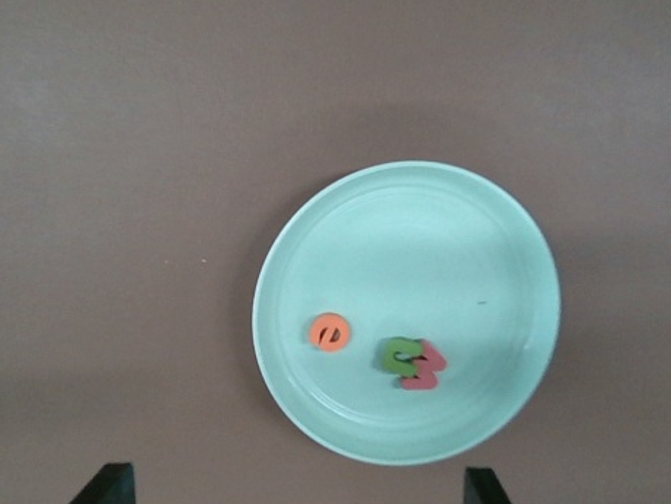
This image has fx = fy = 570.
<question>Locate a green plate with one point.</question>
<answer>(427, 238)</answer>
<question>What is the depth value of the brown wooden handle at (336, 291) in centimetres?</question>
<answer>This photo doesn't show any brown wooden handle.</answer>
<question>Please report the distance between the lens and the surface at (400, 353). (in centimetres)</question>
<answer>37.6 centimeters</answer>
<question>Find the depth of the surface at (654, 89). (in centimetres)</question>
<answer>37.4 centimeters</answer>
